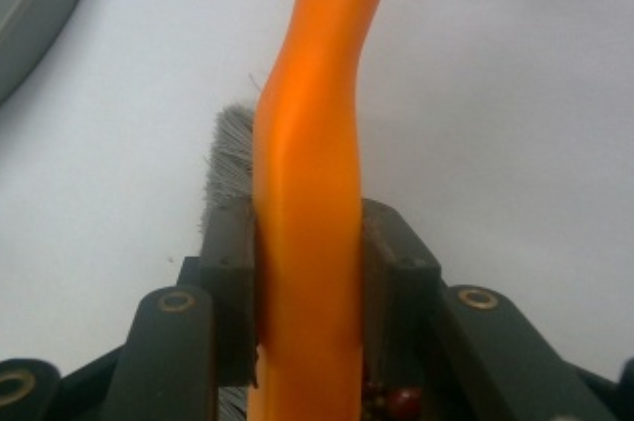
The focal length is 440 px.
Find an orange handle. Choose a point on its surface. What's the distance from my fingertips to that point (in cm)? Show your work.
Where the fingertips would meet: pixel (302, 263), depth ≈ 11.2 cm
Orange handle: pixel (305, 399), depth ≈ 8.7 cm
Ahead = object depth - fingertip depth = 8.7 - 11.2 = -2.5 cm
Right of the fingertips ≈ -0.1 cm
Down from the fingertips ≈ 2.6 cm
Distance = √(ahead² + right² + down²) = √((-2.5)² + (-0.1)² + 2.6²) = 3.6 cm
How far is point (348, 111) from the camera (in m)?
0.082
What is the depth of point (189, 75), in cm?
16.5
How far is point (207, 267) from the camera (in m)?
0.074
